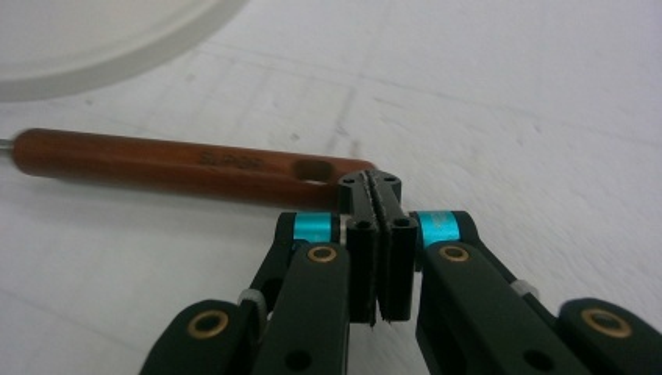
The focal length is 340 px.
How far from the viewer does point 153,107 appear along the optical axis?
0.479 ft

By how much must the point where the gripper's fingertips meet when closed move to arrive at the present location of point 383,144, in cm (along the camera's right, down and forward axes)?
(1.2, -2.3, 2.2)

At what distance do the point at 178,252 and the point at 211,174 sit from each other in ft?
0.113

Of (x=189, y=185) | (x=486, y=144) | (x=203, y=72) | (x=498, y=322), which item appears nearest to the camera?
(x=498, y=322)

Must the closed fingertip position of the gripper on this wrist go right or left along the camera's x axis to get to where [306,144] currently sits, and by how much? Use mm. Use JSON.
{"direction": "left", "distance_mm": 18}

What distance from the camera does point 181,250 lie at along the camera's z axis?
0.116 metres

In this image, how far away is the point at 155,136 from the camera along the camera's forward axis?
138mm

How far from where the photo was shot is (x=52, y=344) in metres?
0.103

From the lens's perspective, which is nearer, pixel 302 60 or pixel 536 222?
pixel 536 222

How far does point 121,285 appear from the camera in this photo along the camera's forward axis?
0.111 m

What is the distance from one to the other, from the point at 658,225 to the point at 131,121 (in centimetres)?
20.3

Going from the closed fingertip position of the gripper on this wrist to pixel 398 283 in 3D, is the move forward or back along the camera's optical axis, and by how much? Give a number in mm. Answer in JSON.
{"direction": "back", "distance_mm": 39}

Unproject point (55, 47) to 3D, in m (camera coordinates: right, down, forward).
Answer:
(-0.121, -0.061, 0.148)

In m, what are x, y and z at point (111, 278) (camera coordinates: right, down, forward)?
(-0.073, 0.031, 0.112)

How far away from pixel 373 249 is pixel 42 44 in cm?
17.4

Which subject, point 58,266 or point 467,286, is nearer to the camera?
point 467,286

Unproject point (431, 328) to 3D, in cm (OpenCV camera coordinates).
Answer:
(2.0, 2.8, 6.8)

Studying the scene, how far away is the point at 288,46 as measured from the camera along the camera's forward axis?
6.35 inches

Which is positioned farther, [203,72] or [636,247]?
[203,72]

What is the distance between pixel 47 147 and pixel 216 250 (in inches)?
2.76

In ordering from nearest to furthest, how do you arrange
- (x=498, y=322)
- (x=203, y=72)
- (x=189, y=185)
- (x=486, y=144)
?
(x=498, y=322) → (x=189, y=185) → (x=486, y=144) → (x=203, y=72)

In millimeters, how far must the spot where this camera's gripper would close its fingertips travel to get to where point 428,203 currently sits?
28

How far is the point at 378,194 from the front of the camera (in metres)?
0.084

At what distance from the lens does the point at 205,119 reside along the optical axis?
0.142 m

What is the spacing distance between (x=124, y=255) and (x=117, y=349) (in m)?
0.030

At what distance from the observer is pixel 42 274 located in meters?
0.113

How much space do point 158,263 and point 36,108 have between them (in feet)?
0.321
